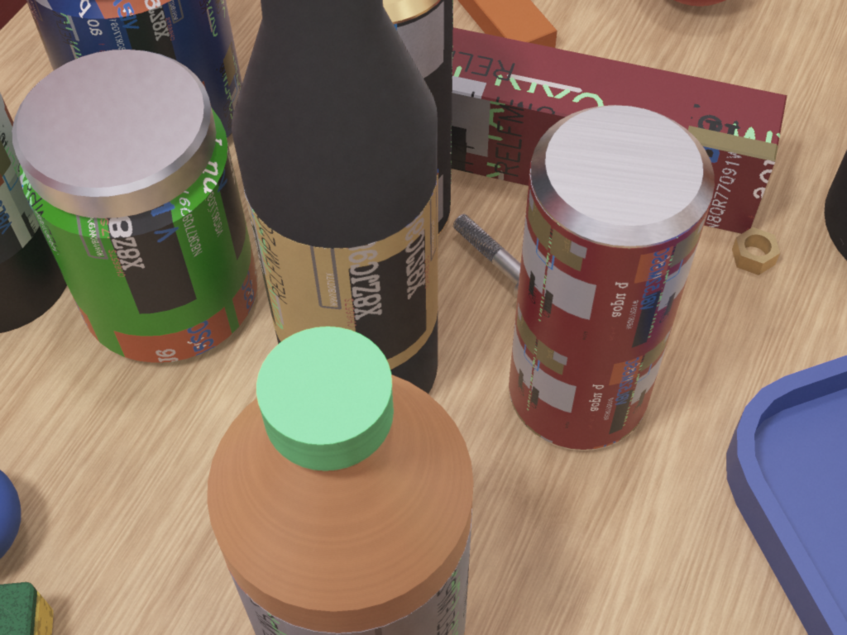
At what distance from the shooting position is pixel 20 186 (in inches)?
16.65

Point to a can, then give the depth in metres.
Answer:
(603,269), 0.333 metres

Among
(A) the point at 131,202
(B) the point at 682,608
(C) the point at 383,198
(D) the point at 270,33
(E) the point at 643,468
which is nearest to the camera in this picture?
(D) the point at 270,33

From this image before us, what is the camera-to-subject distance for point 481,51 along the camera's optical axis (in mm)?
479

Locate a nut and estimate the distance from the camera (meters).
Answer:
[759, 242], 0.479 meters

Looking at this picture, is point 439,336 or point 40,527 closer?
point 40,527

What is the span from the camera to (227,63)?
1.597 ft

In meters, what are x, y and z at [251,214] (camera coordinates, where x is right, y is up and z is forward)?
(-0.053, 0.032, 0.357)

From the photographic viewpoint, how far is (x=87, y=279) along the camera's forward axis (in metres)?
0.407

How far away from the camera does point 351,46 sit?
0.974 feet

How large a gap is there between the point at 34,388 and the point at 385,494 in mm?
228

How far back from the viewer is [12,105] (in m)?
0.531

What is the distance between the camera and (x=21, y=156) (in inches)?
14.83

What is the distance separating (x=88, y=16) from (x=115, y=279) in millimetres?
103

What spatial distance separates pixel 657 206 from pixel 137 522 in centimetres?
21.9

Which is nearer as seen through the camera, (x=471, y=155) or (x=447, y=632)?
(x=447, y=632)

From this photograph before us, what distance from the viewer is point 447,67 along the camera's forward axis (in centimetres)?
41.1

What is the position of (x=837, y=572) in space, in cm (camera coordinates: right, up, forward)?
(14.3, -8.8, 40.3)

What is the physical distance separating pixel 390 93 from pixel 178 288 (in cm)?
13.7
